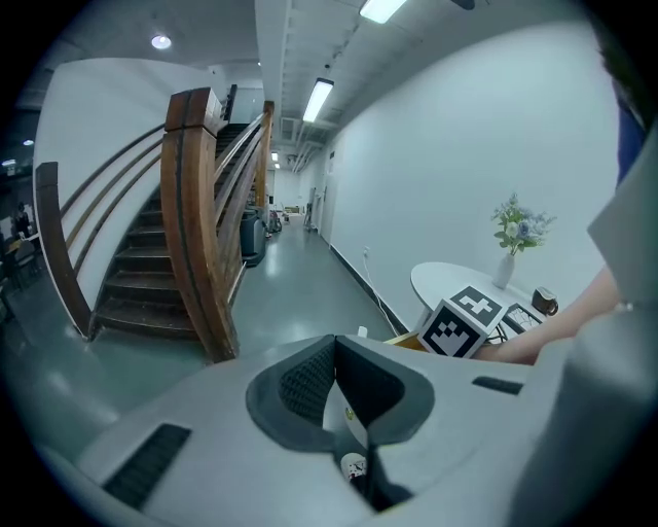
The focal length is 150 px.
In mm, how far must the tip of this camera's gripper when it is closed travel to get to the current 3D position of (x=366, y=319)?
1293

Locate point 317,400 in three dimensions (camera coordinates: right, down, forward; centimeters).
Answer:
(-0.9, 8.8, 7.8)

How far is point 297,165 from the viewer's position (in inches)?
152.26

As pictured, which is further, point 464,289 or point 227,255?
point 227,255

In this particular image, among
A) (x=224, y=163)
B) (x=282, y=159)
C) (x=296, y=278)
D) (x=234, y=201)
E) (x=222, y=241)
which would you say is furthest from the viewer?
(x=282, y=159)

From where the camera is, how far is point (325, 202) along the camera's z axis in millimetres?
3146

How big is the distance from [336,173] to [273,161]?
7.954 ft

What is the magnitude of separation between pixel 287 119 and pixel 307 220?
7.593 feet

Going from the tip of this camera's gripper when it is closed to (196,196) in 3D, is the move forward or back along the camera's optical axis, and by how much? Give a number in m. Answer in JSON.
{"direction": "forward", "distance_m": 0.287}

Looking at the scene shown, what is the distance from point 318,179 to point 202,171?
11.860ft

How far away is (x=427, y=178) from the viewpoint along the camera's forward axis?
883 mm

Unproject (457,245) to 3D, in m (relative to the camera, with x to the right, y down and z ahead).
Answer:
(0.698, -0.087, 0.727)

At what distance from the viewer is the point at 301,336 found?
1.053 meters

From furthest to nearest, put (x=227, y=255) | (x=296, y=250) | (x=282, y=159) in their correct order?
(x=282, y=159)
(x=296, y=250)
(x=227, y=255)

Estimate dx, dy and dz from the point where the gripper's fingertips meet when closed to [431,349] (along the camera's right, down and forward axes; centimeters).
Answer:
(11.0, 5.1, 4.1)

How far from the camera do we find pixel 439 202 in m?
0.815

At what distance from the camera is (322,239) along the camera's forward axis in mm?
3374

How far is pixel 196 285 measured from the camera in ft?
1.662

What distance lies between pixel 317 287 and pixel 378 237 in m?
0.827

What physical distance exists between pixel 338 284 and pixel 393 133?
1.641 metres

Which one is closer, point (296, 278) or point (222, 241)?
point (222, 241)

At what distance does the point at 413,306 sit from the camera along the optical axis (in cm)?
103.3

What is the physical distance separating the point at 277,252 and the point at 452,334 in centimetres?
247.4

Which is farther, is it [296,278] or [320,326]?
[296,278]

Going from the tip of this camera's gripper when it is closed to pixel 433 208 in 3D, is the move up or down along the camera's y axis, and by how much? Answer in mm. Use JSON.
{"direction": "up", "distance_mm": 392}

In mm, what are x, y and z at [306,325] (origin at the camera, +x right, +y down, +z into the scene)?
(-193, 504, 1148)

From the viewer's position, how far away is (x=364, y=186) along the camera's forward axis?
166.9 centimetres
